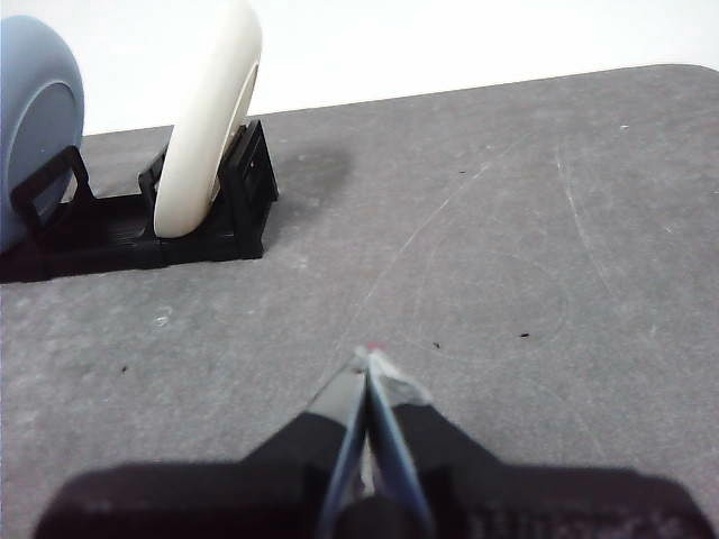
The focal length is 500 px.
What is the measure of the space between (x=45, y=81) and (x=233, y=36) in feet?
0.54

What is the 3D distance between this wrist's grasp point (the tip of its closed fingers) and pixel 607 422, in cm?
16.9

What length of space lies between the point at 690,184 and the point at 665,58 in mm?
387

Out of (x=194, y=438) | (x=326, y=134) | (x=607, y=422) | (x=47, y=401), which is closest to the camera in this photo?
(x=607, y=422)

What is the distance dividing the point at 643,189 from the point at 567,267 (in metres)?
0.14

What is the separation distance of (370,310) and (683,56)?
656 mm

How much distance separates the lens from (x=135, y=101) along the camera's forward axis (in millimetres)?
733

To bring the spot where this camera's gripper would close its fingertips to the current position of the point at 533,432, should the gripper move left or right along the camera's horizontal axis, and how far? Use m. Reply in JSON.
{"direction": "right", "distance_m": 0.080}

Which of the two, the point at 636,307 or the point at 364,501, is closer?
the point at 364,501

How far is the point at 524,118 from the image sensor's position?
0.60 m

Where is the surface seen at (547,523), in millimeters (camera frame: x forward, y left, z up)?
(53, -19, -27)

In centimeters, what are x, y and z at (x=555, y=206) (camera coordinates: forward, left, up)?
(42.4, -15.6, 5.2)

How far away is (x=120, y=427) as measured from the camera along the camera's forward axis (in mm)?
279

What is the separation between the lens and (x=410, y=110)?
677 mm

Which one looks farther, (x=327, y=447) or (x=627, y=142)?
(x=627, y=142)

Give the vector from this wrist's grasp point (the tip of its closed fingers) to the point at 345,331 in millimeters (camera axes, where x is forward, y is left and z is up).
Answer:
(190, 15, -15)

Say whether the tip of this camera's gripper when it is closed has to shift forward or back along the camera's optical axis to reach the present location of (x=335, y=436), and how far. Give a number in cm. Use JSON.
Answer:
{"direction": "back", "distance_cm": 4.7}

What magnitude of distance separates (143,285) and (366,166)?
256mm

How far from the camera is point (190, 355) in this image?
1.056ft

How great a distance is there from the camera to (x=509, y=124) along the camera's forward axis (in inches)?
23.23

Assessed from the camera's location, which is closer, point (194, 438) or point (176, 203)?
point (194, 438)

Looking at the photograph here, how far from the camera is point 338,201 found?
1.569 ft

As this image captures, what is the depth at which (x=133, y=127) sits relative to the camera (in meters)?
0.75

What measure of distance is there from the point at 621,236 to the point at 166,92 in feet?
2.08

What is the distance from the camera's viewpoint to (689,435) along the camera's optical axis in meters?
0.24

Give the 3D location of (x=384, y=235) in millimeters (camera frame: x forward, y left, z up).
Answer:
(418, -13, 27)

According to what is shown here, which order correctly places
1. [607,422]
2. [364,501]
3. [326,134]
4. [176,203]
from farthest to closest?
[326,134]
[176,203]
[607,422]
[364,501]
